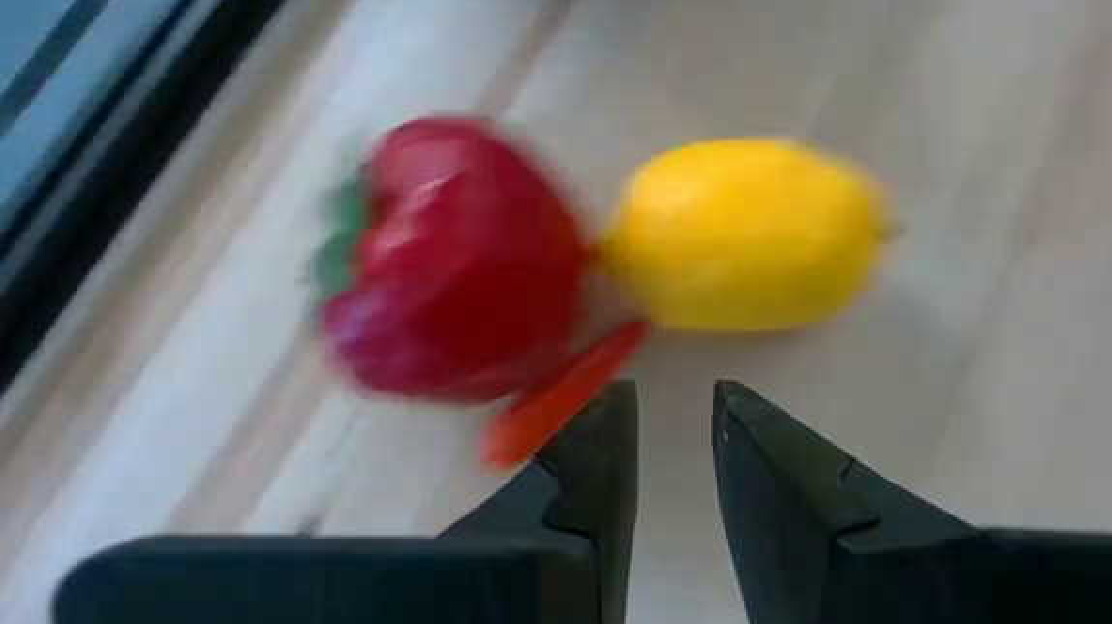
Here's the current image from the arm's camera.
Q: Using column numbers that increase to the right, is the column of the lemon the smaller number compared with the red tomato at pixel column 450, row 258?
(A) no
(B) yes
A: (A)
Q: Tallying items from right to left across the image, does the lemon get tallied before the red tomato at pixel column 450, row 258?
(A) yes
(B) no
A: (A)
